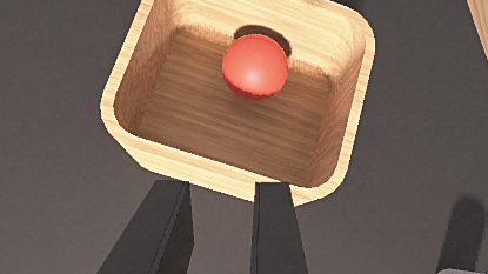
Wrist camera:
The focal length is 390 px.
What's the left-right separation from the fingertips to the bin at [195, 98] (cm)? 3.8 cm to the left
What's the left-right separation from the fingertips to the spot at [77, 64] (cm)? 11.6 cm to the left
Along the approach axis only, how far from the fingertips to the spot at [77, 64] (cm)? Roughly 17.9 cm
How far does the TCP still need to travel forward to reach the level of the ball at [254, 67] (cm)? Roughly 15.1 cm
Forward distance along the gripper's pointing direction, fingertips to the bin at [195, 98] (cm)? Roughly 17.4 cm
